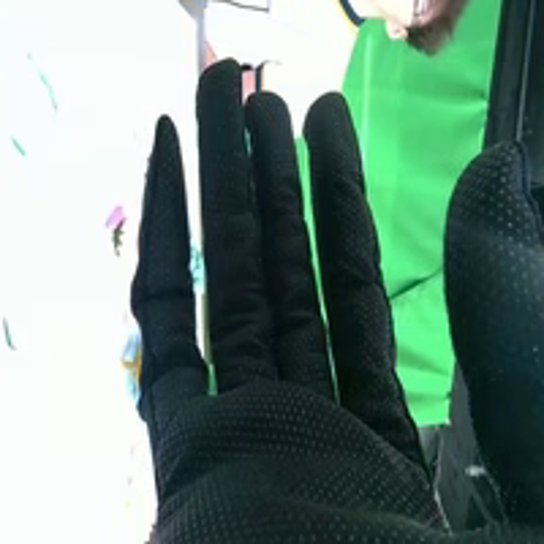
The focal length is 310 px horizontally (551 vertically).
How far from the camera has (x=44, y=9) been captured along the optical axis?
0.157 metres

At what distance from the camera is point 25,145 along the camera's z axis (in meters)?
0.146

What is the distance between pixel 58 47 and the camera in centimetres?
16.6

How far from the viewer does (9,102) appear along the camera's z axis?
138 millimetres

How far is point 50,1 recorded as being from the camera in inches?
6.32

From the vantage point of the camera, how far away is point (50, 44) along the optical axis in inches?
6.31

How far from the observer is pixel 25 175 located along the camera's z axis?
0.146 m

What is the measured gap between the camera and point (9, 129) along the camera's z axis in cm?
13.8
